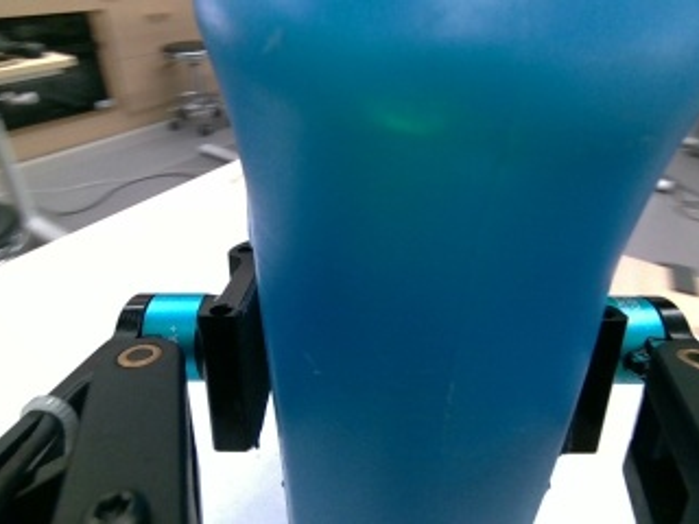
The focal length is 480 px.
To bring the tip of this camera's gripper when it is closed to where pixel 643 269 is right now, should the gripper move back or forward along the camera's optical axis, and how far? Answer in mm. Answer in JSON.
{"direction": "forward", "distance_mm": 320}

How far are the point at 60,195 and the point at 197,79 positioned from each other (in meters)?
1.118

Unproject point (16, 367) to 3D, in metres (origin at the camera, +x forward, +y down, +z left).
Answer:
(0.294, 0.067, 0.209)

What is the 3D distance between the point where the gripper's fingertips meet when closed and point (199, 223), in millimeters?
373

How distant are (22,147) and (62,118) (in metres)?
0.232

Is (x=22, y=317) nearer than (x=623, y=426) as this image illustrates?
No

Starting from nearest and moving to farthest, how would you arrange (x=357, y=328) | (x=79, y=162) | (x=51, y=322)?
(x=357, y=328) → (x=51, y=322) → (x=79, y=162)

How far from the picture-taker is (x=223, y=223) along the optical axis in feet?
1.485

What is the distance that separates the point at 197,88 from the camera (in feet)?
8.898

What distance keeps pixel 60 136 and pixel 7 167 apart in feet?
2.674

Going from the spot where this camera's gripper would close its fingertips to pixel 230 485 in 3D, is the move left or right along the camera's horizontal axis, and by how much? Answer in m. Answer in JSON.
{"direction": "left", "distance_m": 0.068}

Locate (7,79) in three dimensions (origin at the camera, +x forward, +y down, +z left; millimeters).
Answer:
(1114, -433, 812)

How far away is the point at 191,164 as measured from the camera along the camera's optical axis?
2272 mm

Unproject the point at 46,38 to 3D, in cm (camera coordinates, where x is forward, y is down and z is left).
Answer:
(206.8, -98.8, 133.4)

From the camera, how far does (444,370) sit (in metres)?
0.061

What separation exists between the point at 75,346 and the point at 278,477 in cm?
17.1

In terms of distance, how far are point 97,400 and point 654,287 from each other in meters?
0.457

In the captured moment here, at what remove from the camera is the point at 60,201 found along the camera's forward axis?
6.187 feet

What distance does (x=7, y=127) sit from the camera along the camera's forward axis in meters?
2.038

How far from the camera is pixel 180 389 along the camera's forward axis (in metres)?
0.064

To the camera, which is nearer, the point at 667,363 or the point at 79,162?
the point at 667,363

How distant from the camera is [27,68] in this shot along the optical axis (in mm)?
1137

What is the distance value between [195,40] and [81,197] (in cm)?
124.9

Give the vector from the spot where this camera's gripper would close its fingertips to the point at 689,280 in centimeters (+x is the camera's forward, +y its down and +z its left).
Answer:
(31.5, 1.0, -29.9)

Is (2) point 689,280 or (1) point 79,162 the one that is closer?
(2) point 689,280

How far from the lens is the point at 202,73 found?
267.2 centimetres

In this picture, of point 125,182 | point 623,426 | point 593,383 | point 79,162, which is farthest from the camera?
point 79,162
